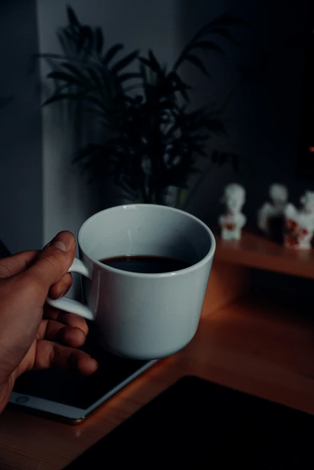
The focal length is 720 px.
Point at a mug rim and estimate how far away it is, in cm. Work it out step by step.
Position in the image: (151, 274)
Opposite edges: (77, 237), (215, 249)
Span in the image = √((215 - 77)² + (249 - 237)²) = 139 px
True span ≈ 10.2 cm
Distance from the camera = focal length × true span / span in the image = 720 × 10.2 / 139 = 52.8 cm
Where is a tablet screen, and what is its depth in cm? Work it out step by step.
Position in the image: (77, 382)
Opposite edges: (13, 391), (148, 362)
Span in the image = √((148 - 13)² + (391 - 362)²) = 138 px
True span ≈ 13.2 cm
Distance from the camera = focal length × true span / span in the image = 720 × 13.2 / 138 = 68.9 cm
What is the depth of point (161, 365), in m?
0.744
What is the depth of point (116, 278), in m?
0.528
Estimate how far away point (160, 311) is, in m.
0.534
